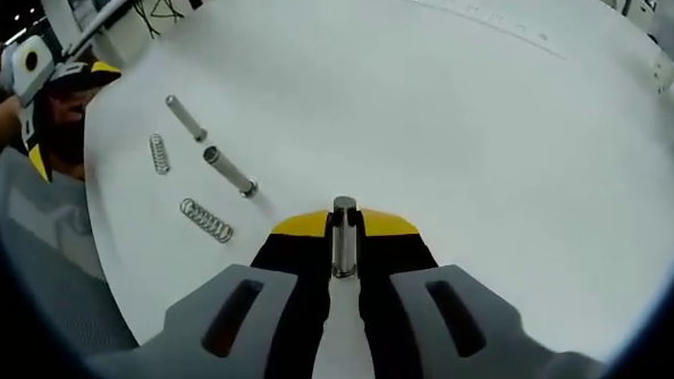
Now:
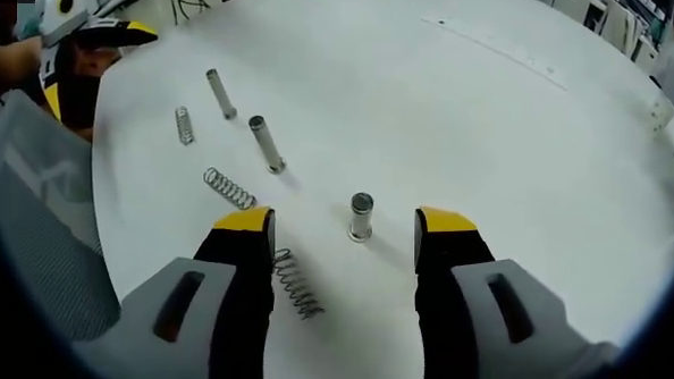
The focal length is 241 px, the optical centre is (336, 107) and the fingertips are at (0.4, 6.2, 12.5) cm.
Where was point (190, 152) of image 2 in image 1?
[166, 182]
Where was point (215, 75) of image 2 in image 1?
[174, 101]
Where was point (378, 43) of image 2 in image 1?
[352, 31]
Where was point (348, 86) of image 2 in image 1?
[322, 85]
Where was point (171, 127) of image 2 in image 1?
[148, 157]
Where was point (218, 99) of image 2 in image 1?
[184, 123]
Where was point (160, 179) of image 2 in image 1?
[144, 214]
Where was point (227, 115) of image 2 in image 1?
[198, 137]
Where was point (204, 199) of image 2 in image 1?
[185, 231]
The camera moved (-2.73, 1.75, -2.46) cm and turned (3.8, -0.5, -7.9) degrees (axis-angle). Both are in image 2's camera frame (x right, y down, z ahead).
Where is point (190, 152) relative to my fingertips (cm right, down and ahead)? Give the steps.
Same point in image 1: (166, 182)
Lens distortion: too large to triangulate
Estimated depth ≈ 21.0 cm
Right of the camera ≈ -15.0 cm
Down from the camera ≈ 4.6 cm
Offset = (right, down, depth) − fingertips = (-15.0, 4.6, 21.0) − (0.4, 6.2, 12.5) = (-15.4, -1.6, 8.5) cm
Would closing now pinch that exact spot? no
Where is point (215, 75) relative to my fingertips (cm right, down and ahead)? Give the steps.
Same point in image 1: (174, 101)
Lens distortion: too large to triangulate
Estimated depth ≈ 20.9 cm
Right of the camera ≈ -11.7 cm
Down from the camera ≈ -3.1 cm
Offset = (right, down, depth) − fingertips = (-11.7, -3.1, 20.9) − (0.4, 6.2, 12.5) = (-12.1, -9.3, 8.4) cm
Would closing now pinch that exact spot? no
